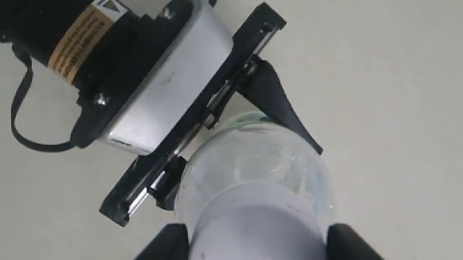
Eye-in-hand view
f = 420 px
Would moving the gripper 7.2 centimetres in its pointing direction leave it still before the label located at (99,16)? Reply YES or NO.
YES
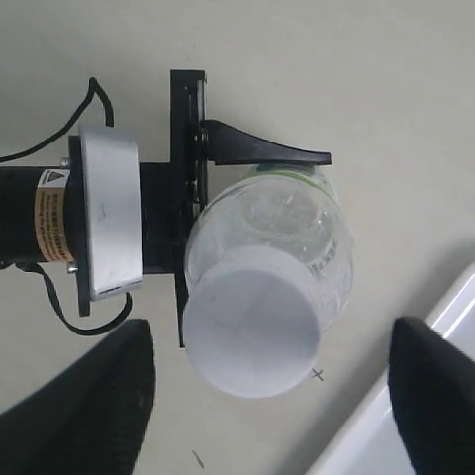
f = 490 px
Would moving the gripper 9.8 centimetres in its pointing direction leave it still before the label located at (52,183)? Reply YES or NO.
YES
